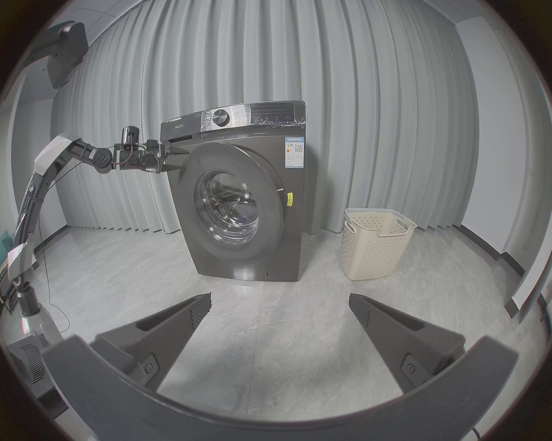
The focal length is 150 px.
Question: Find out if the basket is farther than 1500mm from the camera
Answer: No

Question: The spot at pixel (x=295, y=114) is how far from the camera? Report lengths in mm. Roughly is fine. Digits only.
Answer: 433

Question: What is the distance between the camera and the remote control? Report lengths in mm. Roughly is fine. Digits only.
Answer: No remote control in view

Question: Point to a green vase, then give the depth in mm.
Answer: Not in view

